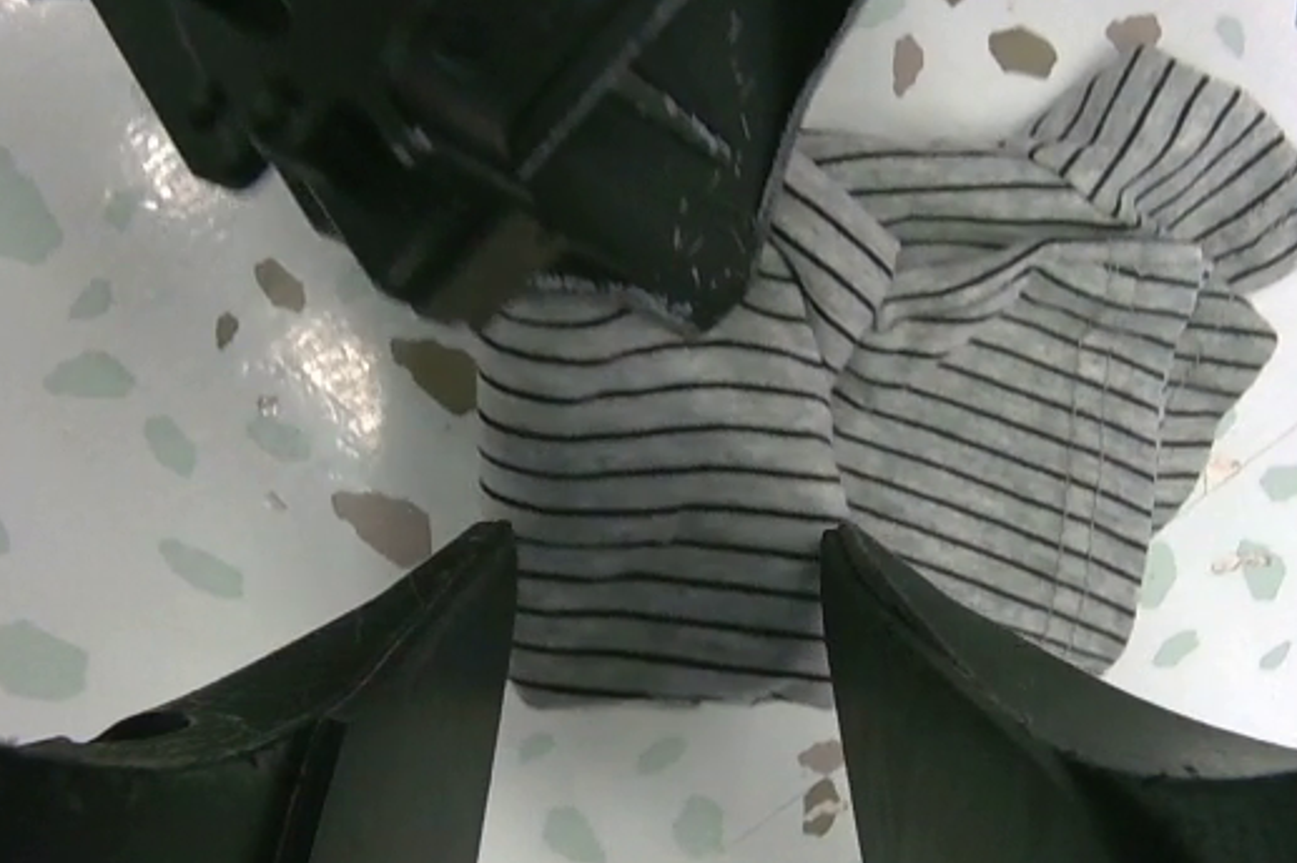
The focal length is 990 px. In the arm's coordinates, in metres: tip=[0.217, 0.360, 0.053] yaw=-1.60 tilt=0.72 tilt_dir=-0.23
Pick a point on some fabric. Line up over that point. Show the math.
Fabric: at (984, 357)
Where the gripper would land: (653, 525)
Gap right in the picture ≈ 0.062 m
Gap up in the picture ≈ 0.025 m
Picture right, in the arm's axes = (cos(yaw), sin(yaw)) = (cos(-1.60), sin(-1.60)) = (-0.029, -1.000)
Picture up, in the arm's axes = (-sin(yaw), cos(yaw)) = (1.000, -0.029)
Move = gap right * picture right + gap up * picture up = 0.062 * (-0.029, -1.000) + 0.025 * (1.000, -0.029) = (0.023, -0.063) m
Target = tip + move = (0.217, 0.360) + (0.023, -0.063) = (0.240, 0.297) m
Distance to move = sqrt(0.023^2 + (-0.063)^2) = 0.067 m
Lined up before moving (within 0.02 m)? 0.067 >= 0.02, so no
